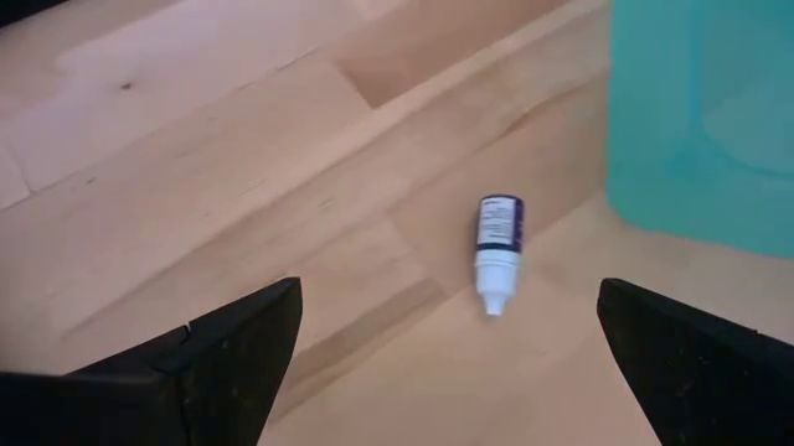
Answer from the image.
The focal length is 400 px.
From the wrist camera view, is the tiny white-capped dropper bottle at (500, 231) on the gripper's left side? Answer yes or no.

no

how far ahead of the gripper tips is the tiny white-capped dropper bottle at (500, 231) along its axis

48 mm along the approach axis.

